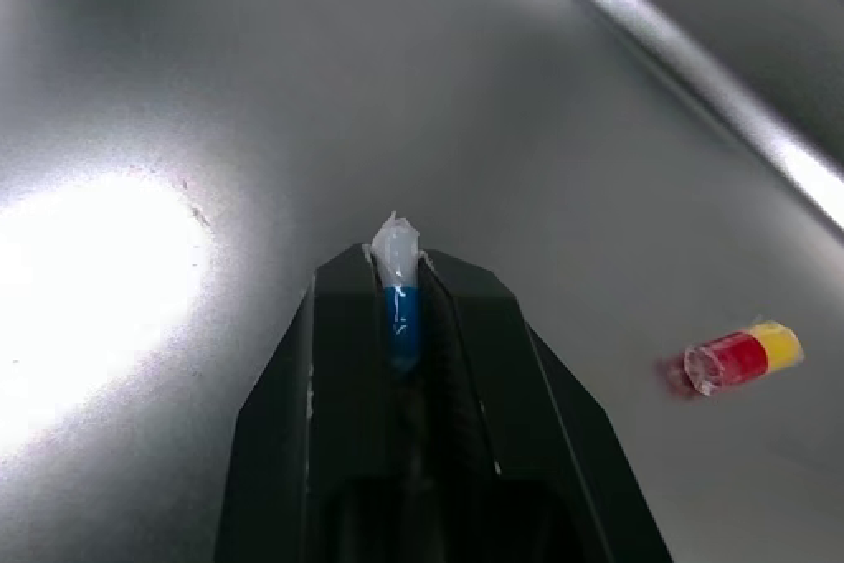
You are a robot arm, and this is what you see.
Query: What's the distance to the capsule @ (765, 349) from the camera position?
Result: 10.3 cm
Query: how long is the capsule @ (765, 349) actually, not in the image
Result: 2.0 cm
